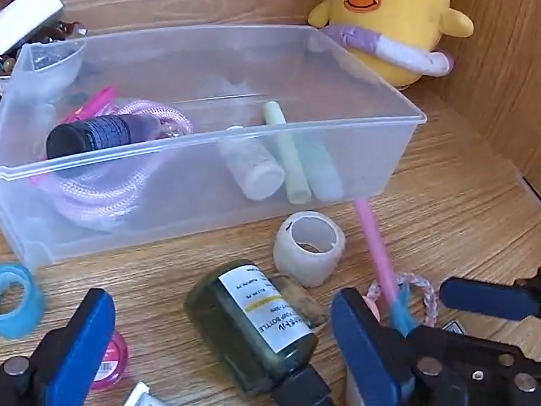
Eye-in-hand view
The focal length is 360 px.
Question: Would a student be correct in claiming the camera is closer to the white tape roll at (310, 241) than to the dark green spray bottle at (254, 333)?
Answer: no

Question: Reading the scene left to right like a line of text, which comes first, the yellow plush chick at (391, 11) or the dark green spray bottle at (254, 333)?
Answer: the dark green spray bottle

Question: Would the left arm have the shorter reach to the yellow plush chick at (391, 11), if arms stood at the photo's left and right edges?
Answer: no

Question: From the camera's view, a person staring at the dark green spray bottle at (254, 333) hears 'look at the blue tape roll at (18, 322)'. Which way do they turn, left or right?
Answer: left

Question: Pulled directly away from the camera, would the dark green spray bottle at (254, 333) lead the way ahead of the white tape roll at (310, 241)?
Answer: no

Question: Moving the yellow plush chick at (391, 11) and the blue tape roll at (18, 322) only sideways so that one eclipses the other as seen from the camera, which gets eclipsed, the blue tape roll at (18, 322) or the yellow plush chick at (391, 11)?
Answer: the yellow plush chick

